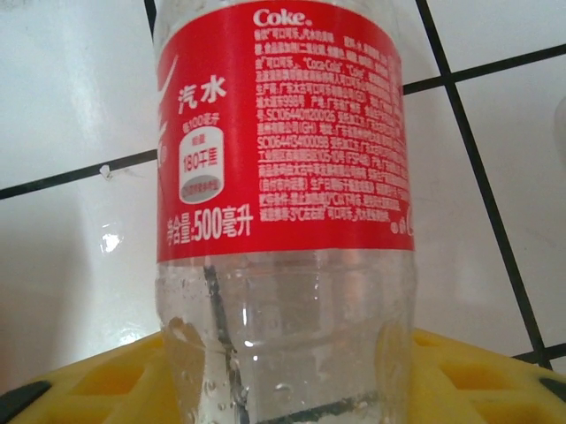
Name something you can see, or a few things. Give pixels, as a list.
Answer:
- clear Coke bottle [281, 176]

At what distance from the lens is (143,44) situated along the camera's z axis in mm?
132

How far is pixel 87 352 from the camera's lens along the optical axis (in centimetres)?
11.9

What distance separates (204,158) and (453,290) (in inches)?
3.82

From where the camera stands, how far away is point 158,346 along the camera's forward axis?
0.256ft

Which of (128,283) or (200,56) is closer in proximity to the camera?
(200,56)

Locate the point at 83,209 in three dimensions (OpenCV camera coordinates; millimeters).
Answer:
(-72, -2, 125)

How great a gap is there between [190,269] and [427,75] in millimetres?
112

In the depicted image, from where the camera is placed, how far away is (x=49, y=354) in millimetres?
119

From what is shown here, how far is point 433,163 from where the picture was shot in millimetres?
122

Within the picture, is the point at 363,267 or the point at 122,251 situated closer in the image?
the point at 363,267

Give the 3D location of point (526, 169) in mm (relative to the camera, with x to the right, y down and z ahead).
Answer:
(85, -16, 121)

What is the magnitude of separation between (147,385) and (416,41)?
137 millimetres

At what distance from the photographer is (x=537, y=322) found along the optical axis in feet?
0.376

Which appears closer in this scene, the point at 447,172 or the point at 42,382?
the point at 42,382

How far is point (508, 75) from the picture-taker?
0.125 m

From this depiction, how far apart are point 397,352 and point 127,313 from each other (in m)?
0.093

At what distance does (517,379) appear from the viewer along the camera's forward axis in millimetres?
62
